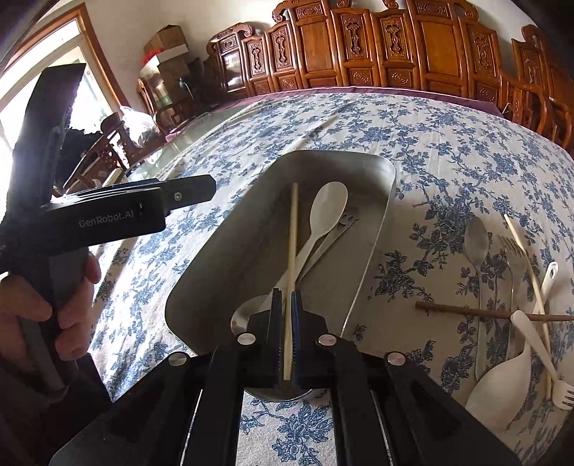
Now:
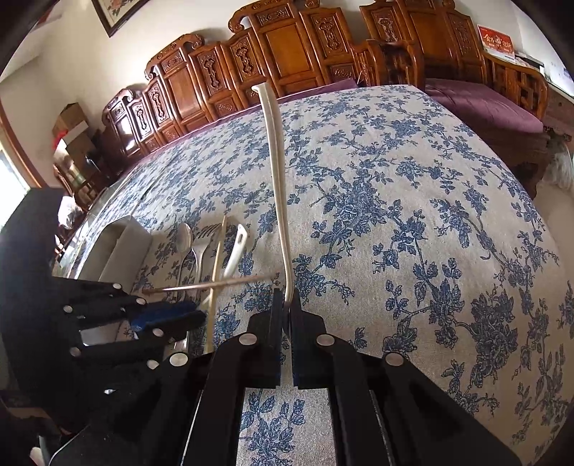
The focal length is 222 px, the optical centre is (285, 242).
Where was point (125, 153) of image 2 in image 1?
[225, 88]
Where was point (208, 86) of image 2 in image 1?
[348, 50]
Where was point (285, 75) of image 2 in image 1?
[432, 71]
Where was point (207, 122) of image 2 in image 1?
[336, 84]
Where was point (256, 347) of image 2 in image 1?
on the gripper
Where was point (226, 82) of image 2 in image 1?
[369, 53]
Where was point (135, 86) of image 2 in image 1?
[256, 23]
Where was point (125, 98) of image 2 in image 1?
[241, 32]
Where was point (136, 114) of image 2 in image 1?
[251, 52]
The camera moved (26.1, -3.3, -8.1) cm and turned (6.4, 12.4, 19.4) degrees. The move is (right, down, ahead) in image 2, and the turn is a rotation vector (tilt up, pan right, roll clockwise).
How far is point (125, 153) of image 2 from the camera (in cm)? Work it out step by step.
Match in image 1: (225, 88)
Lens distortion: too large to triangulate
Depth ≈ 143.9 cm
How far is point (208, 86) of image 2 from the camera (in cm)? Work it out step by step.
Match in image 1: (348, 50)
Lens distortion: too large to triangulate
Depth ≈ 103.6 cm
